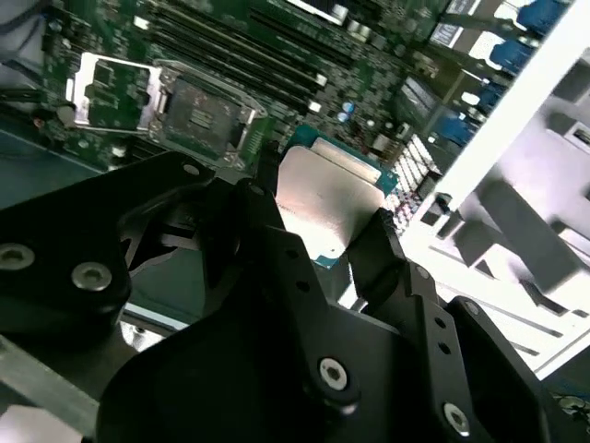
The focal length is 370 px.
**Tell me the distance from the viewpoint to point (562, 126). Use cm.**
30.4 centimeters.

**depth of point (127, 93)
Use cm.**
32.3 centimeters.

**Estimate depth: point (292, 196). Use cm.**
14.3 centimeters.

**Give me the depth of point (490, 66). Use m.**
0.189 meters.

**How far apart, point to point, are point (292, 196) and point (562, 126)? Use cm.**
28.7 centimeters.

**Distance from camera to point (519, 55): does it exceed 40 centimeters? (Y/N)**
N.

